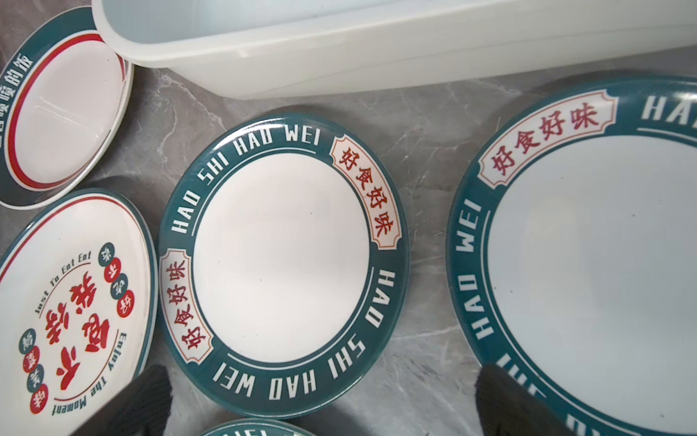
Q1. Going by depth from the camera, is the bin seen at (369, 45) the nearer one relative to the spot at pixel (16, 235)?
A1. yes

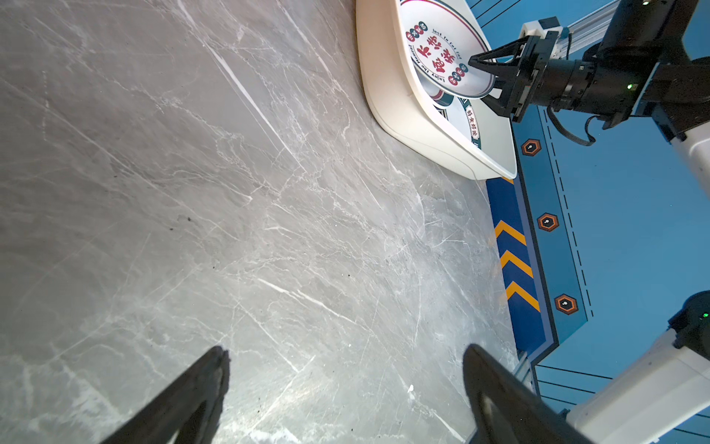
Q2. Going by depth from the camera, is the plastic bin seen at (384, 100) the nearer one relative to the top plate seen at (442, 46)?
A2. yes

